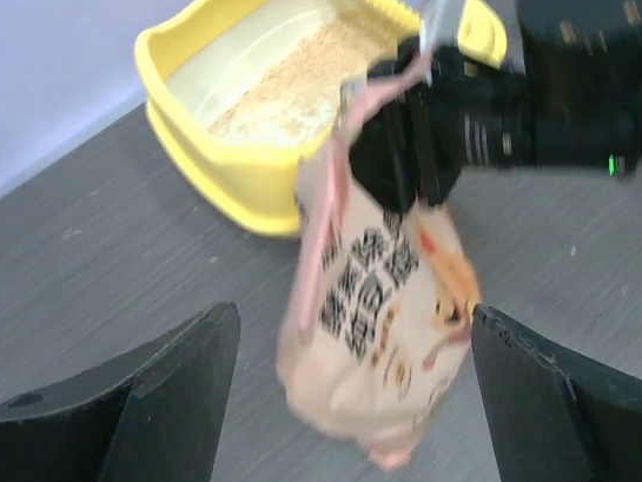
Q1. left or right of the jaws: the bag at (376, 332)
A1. right

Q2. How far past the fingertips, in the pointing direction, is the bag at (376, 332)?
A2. approx. 7.7 centimetres

